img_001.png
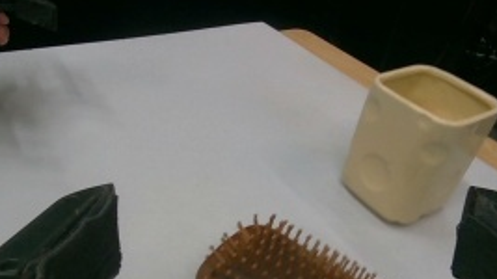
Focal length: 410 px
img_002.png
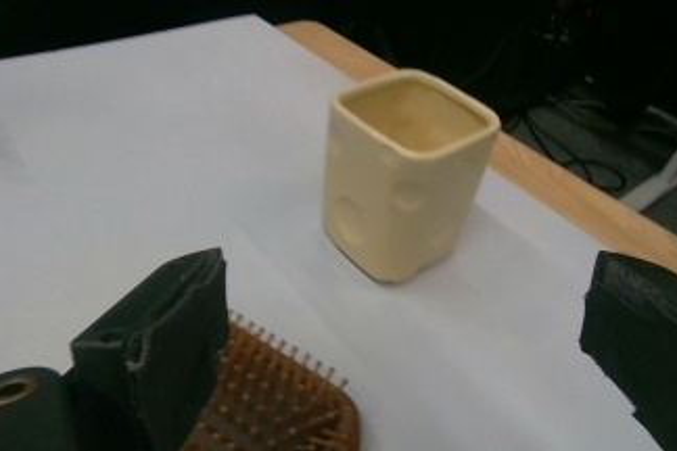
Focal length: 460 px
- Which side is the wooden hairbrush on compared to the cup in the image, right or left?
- Left
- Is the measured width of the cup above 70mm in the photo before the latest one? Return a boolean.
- True
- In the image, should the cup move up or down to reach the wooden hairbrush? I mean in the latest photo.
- Down
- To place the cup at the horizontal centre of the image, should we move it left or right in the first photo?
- Left
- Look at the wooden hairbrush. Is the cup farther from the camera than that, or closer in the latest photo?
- Farther
